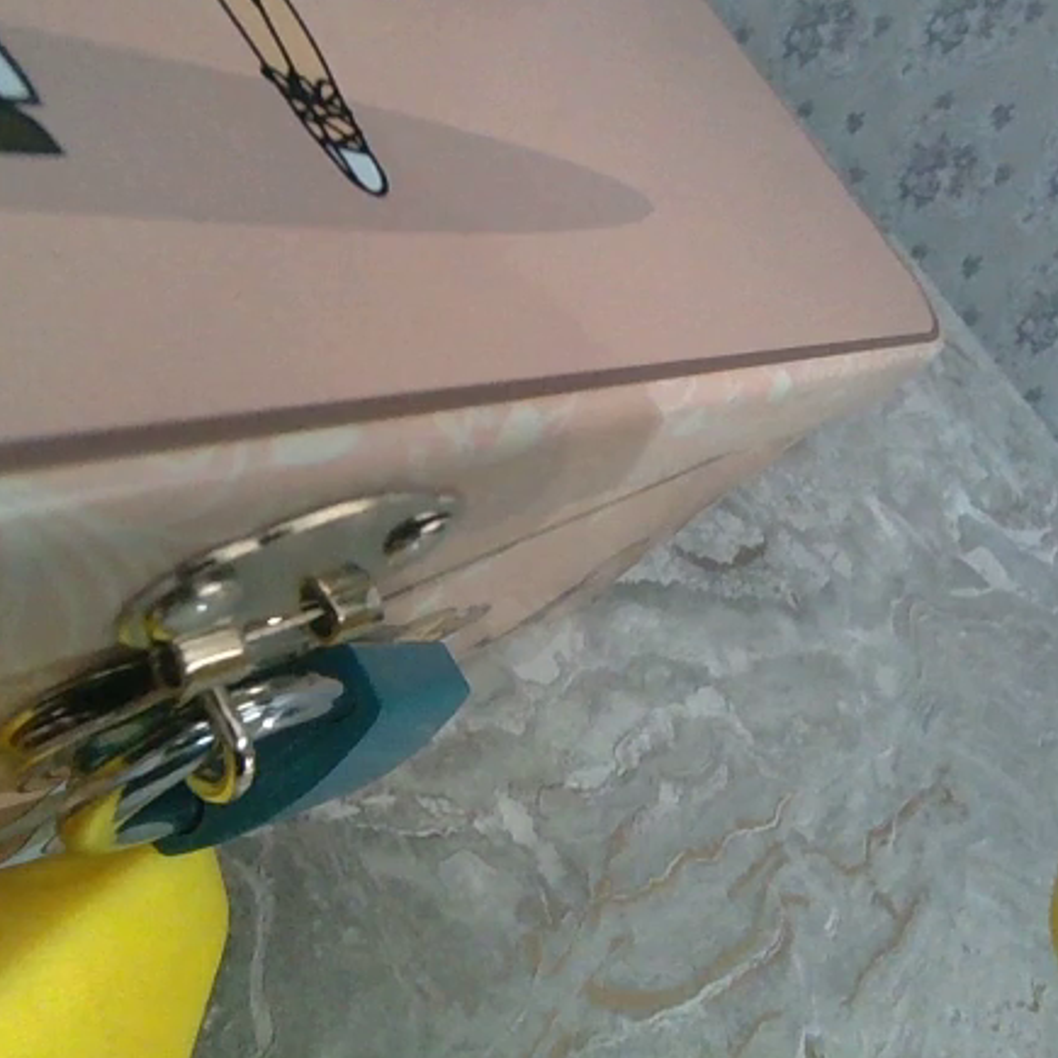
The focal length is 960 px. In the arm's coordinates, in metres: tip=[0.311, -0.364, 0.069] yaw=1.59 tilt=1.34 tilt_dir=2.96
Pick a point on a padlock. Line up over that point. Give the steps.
Padlock: at (356, 713)
Going straight down, the gripper lands at: (380, 1024)
Offset right in the image ≈ -0.033 m
Offset up in the image ≈ 0.001 m
Image right, in the arm's axes = (cos(yaw), sin(yaw)) = (cos(1.59), sin(1.59)) = (-0.019, 1.000)
Image up, in the arm's axes = (-sin(yaw), cos(yaw)) = (-1.000, -0.019)
Move = offset right × image right + offset up × image up = -0.033 × (-0.019, 1.000) + 0.001 × (-1.000, -0.019) = (0.000, -0.033) m
Target = tip + move = (0.311, -0.364) + (0.000, -0.033) = (0.311, -0.397) m
Distance to move = √(0.000² + (-0.033)²) = 0.033 m
Lined up to begin with (within 0.02 m)? 0.033 ≥ 0.02, so no
